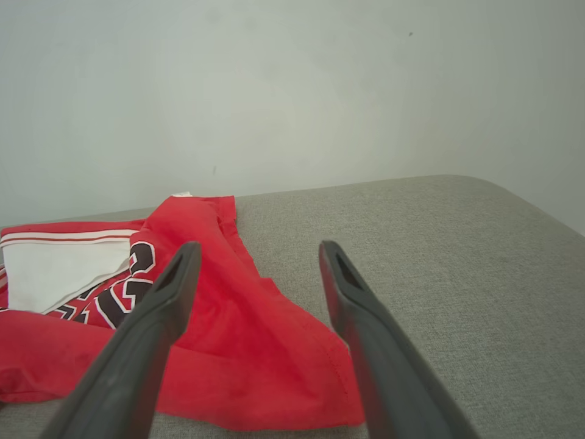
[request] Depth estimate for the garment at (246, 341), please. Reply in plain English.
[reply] From the viewpoint of this photo, the garment at (246, 341) is 21.0 centimetres away.
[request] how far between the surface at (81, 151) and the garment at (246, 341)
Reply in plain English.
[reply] The surface at (81, 151) and the garment at (246, 341) sit about 55.0 centimetres from each other.
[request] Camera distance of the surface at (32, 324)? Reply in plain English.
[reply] From the viewpoint of this photo, the surface at (32, 324) is 20.9 centimetres away.
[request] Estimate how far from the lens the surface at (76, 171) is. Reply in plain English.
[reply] The picture puts the surface at (76, 171) at a depth of 56.6 centimetres.
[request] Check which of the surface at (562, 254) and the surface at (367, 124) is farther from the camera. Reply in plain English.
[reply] Comparing the surface at (562, 254) with the surface at (367, 124), the object at greater depth is the surface at (367, 124).
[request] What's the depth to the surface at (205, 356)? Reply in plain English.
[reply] The distance between the lens and the surface at (205, 356) is 19.2 centimetres.
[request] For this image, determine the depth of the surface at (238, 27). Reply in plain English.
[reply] The z-distance from the camera to the surface at (238, 27) is 47.5 centimetres.
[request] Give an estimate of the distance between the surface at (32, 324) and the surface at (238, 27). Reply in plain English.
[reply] The surface at (238, 27) lies at a distance from the surface at (32, 324) of about 48.4 centimetres.
